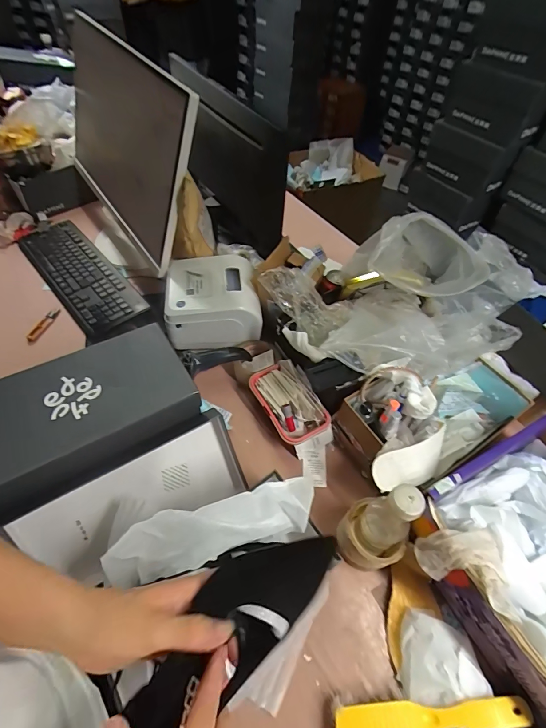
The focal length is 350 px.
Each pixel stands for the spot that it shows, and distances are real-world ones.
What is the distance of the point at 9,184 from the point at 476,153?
1.11 metres

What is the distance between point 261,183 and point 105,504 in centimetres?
76.9

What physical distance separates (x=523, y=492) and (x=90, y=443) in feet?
2.03

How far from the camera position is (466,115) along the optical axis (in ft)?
2.25

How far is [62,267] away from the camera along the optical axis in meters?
0.84

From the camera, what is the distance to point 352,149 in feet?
6.43

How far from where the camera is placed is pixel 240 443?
0.66m

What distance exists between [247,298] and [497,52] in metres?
0.61

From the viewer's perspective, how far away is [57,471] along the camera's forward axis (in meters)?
0.43

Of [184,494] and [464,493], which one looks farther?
[184,494]

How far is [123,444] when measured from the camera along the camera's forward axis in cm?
49.0

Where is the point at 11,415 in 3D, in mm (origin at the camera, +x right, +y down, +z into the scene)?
(-342, 68, 456)

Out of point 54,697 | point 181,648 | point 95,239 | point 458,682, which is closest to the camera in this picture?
point 181,648

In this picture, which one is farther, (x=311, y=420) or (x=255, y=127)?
(x=255, y=127)

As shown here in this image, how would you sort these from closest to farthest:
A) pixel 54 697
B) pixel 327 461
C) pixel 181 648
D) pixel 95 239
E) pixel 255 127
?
pixel 181 648 < pixel 54 697 < pixel 327 461 < pixel 255 127 < pixel 95 239

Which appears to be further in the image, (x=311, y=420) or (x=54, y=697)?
(x=311, y=420)

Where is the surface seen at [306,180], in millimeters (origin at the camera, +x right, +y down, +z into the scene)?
(180, -977, 1854)

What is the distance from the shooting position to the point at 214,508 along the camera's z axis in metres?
0.45

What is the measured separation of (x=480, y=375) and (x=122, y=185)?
1083 millimetres

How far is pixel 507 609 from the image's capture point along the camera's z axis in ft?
1.27

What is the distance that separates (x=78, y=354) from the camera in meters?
0.52

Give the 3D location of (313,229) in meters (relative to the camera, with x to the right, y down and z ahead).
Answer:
(0.119, -0.394, 1.024)

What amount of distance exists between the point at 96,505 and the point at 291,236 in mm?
822
